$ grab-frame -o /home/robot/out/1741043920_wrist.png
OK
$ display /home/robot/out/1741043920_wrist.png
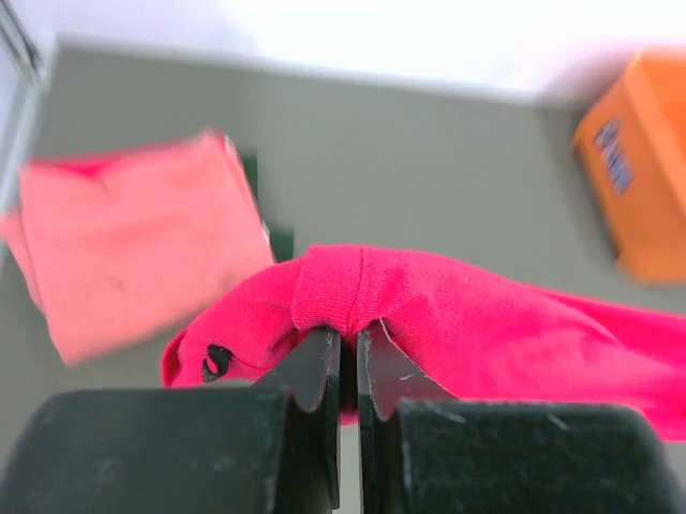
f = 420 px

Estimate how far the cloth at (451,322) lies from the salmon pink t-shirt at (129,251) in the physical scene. ~41.1 cm
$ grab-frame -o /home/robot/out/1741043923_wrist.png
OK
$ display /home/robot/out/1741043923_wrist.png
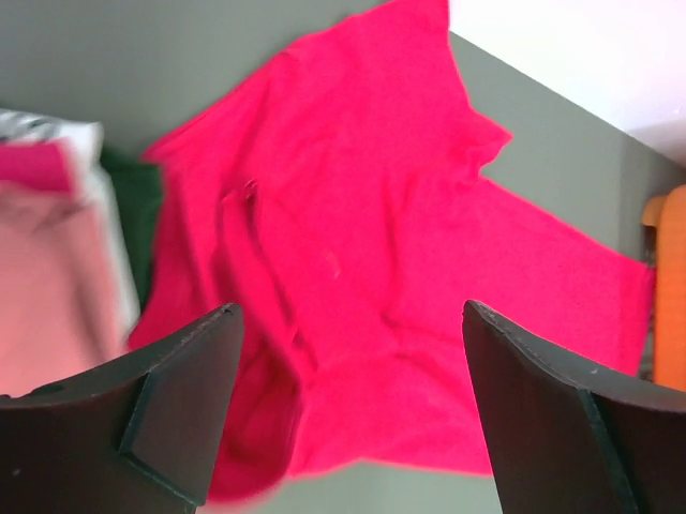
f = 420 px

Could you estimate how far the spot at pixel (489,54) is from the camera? ~42.2 cm
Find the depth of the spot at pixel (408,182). ~36.1 cm
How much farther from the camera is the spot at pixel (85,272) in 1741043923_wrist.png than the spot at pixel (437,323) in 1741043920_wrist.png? 3.5 cm
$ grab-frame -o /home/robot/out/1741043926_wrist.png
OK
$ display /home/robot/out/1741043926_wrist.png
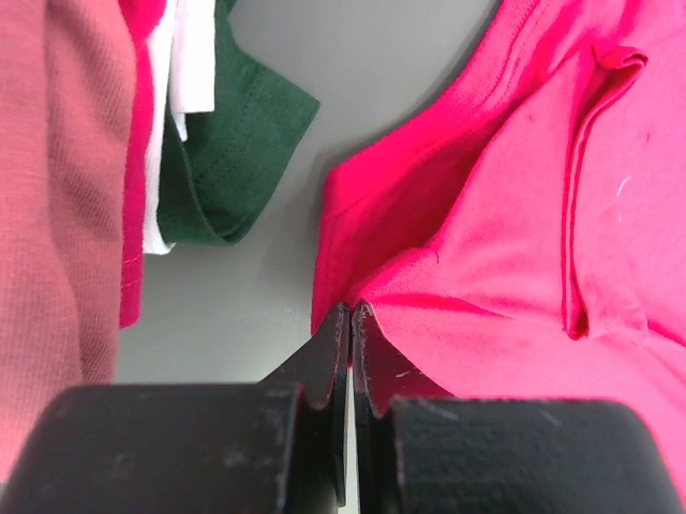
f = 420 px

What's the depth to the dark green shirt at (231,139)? ~14.2 cm
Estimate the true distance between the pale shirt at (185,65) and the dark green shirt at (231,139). ~2.9 cm
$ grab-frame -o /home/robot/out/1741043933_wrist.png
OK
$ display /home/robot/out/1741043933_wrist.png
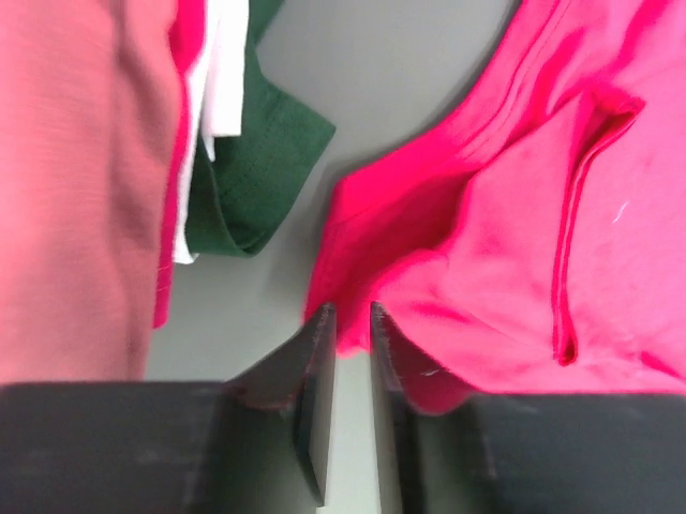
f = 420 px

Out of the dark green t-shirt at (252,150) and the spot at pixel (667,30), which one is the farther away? the spot at pixel (667,30)
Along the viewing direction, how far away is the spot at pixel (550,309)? ~23.6 cm
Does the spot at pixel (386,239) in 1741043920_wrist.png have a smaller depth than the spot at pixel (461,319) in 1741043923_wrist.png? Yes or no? no
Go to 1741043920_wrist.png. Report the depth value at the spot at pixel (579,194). ~76.7 cm
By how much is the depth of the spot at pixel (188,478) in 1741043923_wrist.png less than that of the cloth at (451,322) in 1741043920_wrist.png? 4.2 cm
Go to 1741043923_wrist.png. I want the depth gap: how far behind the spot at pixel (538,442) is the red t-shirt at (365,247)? ~25.2 cm
